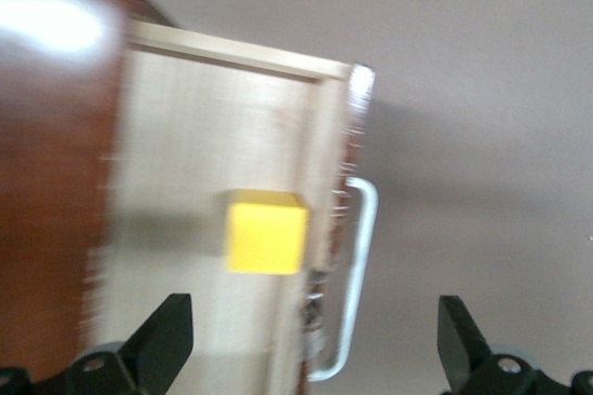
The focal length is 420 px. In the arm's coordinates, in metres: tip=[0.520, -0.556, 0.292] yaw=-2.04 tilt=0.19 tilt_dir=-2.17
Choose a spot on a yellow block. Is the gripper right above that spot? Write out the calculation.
Yellow block: pixel (267, 220)
Where the gripper would land: (293, 238)
Error right in the image ~ -0.017 m
Error up in the image ~ 0.013 m
Image right, in the arm's axes = (cos(yaw), sin(yaw)) = (cos(-2.04), sin(-2.04)) = (-0.452, -0.892)
Image up, in the arm's axes = (-sin(yaw), cos(yaw)) = (0.892, -0.452)
Move = error right * image right + error up * image up = -0.017 * (-0.452, -0.892) + 0.013 * (0.892, -0.452) = (0.019, 0.009) m
Goal = tip + move = (0.520, -0.556) + (0.019, 0.009) = (0.539, -0.547) m
Distance to move = sqrt(0.019**2 + 0.009**2) = 0.021 m
Lined up (within 0.02 m)? 0.021 >= 0.02, so no
